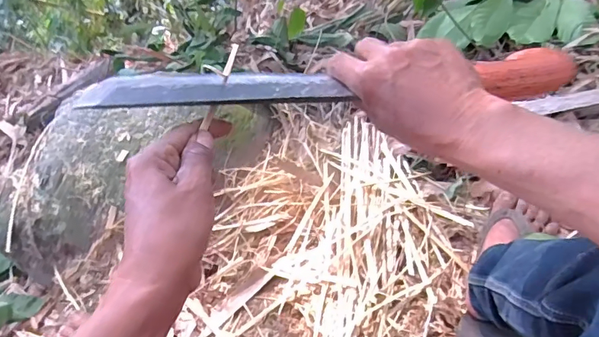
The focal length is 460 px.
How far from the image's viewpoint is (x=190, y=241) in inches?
10.55

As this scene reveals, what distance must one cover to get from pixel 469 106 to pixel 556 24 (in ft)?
2.93

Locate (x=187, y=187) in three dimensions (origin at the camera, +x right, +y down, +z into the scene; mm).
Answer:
(-69, 11, 280)

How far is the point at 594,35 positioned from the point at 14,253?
120.8 cm

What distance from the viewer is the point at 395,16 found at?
121.4 cm

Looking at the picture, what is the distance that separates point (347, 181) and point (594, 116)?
459 mm

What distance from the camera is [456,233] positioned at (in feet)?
2.47

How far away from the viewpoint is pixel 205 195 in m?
0.28

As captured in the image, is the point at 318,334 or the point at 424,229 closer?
the point at 318,334

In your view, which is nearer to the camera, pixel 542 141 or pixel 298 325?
pixel 542 141

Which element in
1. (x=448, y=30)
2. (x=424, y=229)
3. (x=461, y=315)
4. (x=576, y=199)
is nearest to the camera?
(x=576, y=199)

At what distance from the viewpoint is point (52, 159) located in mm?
821

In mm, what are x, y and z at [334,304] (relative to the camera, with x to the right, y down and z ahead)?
(53, 208, 701)

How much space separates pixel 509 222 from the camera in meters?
0.69

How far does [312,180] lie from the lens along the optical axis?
82.8 centimetres

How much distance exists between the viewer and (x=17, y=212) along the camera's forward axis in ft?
2.71

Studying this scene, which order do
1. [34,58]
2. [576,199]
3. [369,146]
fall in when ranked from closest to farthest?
[576,199] → [369,146] → [34,58]

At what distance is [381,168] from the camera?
0.83m

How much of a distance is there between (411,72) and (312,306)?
19.09 inches

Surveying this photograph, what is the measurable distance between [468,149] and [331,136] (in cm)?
62.6

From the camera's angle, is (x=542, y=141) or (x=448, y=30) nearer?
(x=542, y=141)

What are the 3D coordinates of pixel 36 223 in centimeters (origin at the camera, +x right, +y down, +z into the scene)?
(-46.3, 9.6, 80.7)

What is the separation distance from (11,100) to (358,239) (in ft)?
5.36
